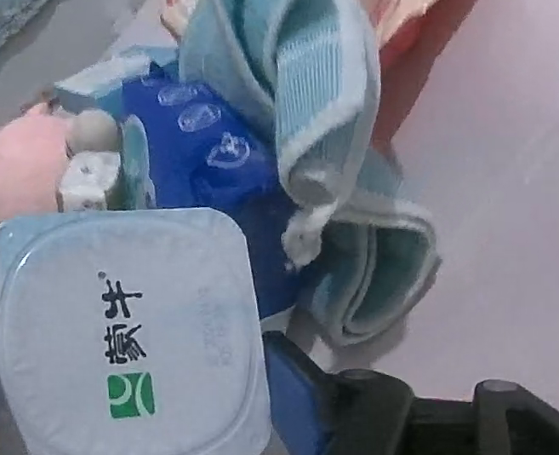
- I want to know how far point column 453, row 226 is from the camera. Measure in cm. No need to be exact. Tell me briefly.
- Its depth is about 22 cm.
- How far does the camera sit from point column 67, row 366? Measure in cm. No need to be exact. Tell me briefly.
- It's 11 cm away.
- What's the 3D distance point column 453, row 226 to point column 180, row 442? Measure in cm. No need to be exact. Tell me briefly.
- Looks like 14 cm.
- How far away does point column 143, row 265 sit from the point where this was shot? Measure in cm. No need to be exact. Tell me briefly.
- Depth: 12 cm.
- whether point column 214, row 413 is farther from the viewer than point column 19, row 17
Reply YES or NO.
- NO
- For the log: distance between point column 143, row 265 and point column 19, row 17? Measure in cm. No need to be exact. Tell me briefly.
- Around 175 cm.
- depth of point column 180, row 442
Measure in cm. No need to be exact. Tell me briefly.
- Maybe 11 cm.
